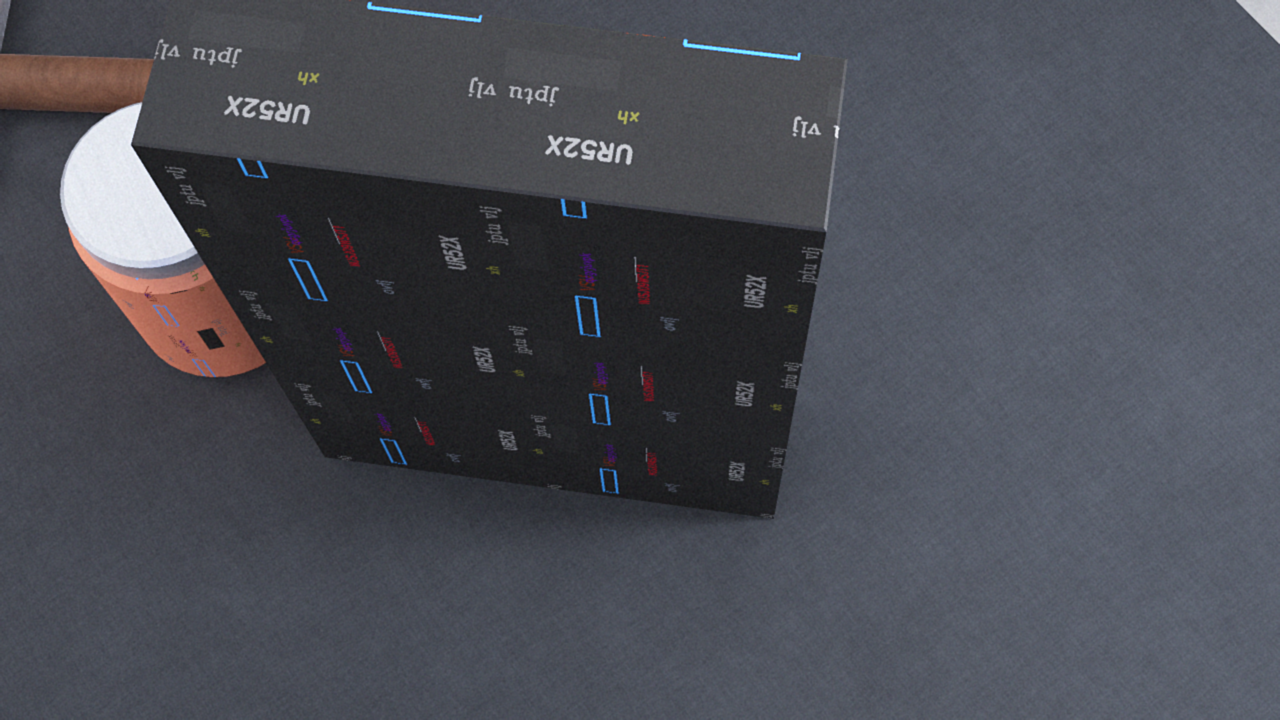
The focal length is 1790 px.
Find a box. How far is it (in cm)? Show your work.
Location: (507, 236)
Edge pixels: (170, 208), (815, 289)
Size in the image = sqrt((815 - 170)**2 + (289 - 208)**2) = 650 px
Actual size ~ 19.2 cm
Depth = focal length * actual size / size in the image = 1790 * 19.2 / 650 = 52.9 cm
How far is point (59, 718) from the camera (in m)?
0.73
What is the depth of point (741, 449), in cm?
66.6
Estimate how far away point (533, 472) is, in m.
0.74
